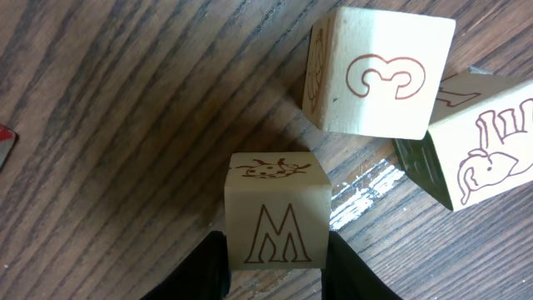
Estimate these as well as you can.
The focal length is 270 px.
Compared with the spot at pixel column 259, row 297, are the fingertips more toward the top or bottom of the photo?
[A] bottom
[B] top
B
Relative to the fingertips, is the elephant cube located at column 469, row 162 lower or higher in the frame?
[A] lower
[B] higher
B
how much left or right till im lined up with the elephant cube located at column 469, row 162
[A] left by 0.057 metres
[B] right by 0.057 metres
B
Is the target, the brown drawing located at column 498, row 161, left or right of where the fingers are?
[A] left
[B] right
B
